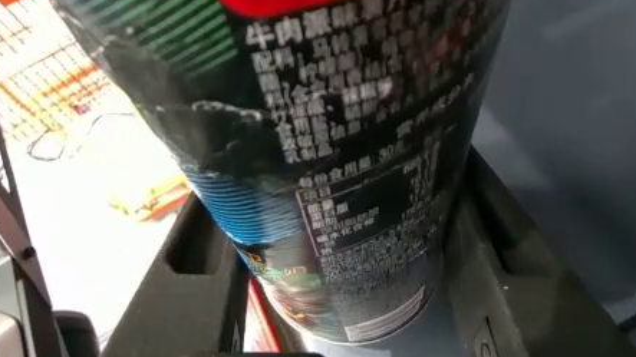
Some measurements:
1. Can you tell if the spot at (35, 181) is closer to the camera than the spot at (603, 202)?
A) Yes
B) No
B
2. What is the distance between the camera and the spot at (573, 191)?
A) 8 inches
B) 4 inches
A
3. Is it the spot at (618, 208) or the spot at (26, 334) that's farther from the camera?
A) the spot at (26, 334)
B) the spot at (618, 208)
A
4. Need depth of the spot at (510, 136) from the camera.
A) 9 inches
B) 14 inches
A
5. What is the depth value of the spot at (494, 112)?
A) 5 inches
B) 9 inches
B
